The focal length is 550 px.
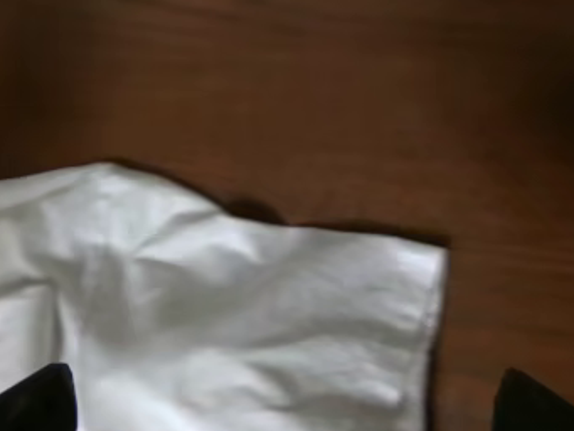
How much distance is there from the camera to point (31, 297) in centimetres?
31.2

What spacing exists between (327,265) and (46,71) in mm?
243

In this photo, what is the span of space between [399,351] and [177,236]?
0.457 ft

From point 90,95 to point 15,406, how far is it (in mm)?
321

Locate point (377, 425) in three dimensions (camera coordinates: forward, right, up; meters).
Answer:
(0.262, 0.044, -0.100)

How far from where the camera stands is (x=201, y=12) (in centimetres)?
35.3

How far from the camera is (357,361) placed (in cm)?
27.4

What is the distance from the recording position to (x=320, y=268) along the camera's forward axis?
29.2 centimetres

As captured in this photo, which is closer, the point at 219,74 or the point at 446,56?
the point at 446,56

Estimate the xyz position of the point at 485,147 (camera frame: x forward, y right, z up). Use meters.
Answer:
(0.292, 0.107, 0.037)

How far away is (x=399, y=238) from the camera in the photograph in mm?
295

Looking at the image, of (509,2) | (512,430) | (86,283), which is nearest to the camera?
(512,430)

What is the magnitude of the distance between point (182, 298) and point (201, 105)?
0.120m

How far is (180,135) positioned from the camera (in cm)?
34.0

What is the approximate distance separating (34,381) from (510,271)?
0.809 feet

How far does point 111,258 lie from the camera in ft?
1.079

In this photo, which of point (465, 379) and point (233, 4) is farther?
point (233, 4)

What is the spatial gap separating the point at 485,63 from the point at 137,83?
21.5cm

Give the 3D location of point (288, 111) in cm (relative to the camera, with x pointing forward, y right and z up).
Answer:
(32.5, 0.1, 6.2)

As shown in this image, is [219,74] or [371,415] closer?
[371,415]

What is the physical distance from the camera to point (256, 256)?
11.90 inches

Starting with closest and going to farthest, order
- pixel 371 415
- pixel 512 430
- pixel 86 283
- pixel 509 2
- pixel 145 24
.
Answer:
pixel 512 430
pixel 371 415
pixel 509 2
pixel 86 283
pixel 145 24

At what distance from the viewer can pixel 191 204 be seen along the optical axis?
0.323 meters
